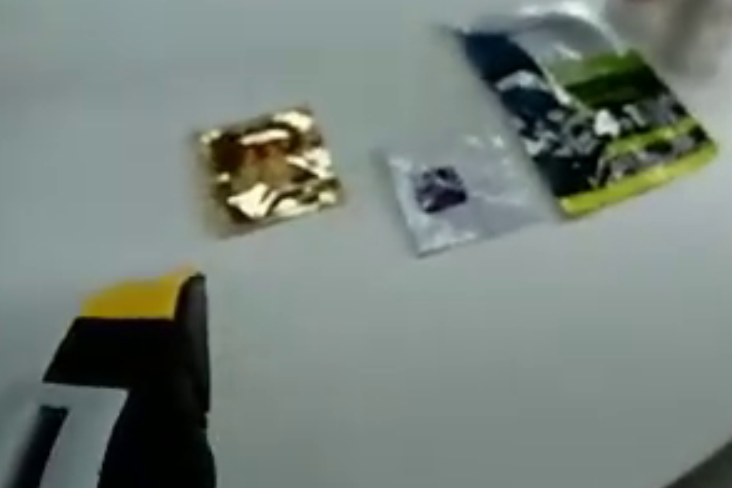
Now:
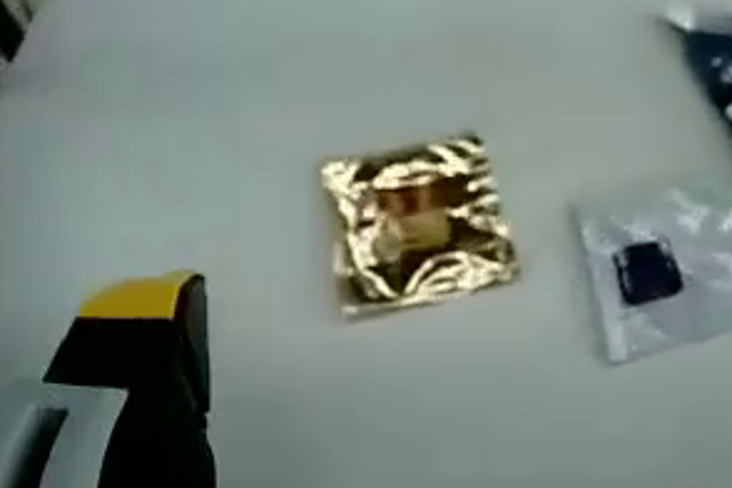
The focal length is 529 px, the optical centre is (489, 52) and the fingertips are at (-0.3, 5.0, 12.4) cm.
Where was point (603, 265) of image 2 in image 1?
[407, 189]
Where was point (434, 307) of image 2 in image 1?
[282, 224]
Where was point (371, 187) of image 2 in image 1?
[230, 145]
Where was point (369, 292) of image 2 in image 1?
[233, 217]
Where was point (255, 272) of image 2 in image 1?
[142, 217]
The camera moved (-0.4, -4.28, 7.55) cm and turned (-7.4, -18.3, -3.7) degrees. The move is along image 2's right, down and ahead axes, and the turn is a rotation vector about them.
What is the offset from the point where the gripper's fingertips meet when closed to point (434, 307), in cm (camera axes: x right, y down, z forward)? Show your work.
In image 1: (282, 224)
Lens distortion: large, but it has little effect on this depth
Without the rotation = (282, 224) rotated by (7.4, 18.3, 3.7) degrees = (457, 135)
Disparity in y = 135 - 307 = -172 px
Pixels from centre = 135 - 52 = 83 px
Depth = (focal length * move down - pixels from centre * move ahead) / disparity = (529 * (-4.28) - 83 * 7.55) / (-172) = (-2264.12 - 626.65) / (-172) = -2890.77 / (-172) = 16.8 cm
Right of the camera ~ -1.9 cm
Down from the camera ~ 8.9 cm
Offset = (right, down, depth) - fingertips = (-1.9, 8.9, 16.8) - (-0.3, 5.0, 12.4) = (-1.6, 3.9, 4.4) cm
Between the fingers? no
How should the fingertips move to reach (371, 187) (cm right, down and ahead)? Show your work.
In image 1: (230, 145)
Lens distortion: large, but it has little effect on this depth
Without the rotation = (230, 145) rotated by (7.4, 18.3, 3.7) degrees = (416, 60)
Disparity in y = 60 - 187 = -127 px
Pixels from centre = 60 - 52 = 8 px
Depth = (focal length * move down - pixels from centre * move ahead) / disparity = (529 * (-4.28) - 8 * 7.55) / (-127) = (-2264.12 - 60.4) / (-127) = -2324.52 / (-127) = 18.3 cm
Right of the camera ~ -4.3 cm
Down from the camera ~ 4.9 cm
Offset = (right, down, depth) - fingertips = (-4.3, 4.9, 18.3) - (-0.3, 5.0, 12.4) = (-4.0, -0.1, 5.9) cm
Between the fingers? no
